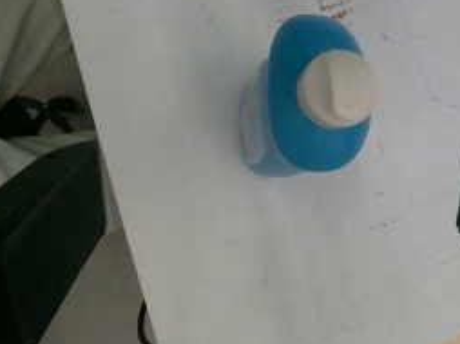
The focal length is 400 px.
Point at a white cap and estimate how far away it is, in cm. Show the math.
Location: (335, 84)
Opposite edges: (297, 89), (373, 89)
Span in pixels = 373 − 297 = 76 px
Actual span ≈ 3.0 cm
Depth = focal length × actual span ÷ span in pixels = 400 × 3.0 ÷ 76 = 15.8 cm
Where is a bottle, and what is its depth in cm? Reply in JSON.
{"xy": [308, 96], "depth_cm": 16.3}
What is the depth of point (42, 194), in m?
0.072
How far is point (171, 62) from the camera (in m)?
0.349
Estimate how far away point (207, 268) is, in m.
0.335
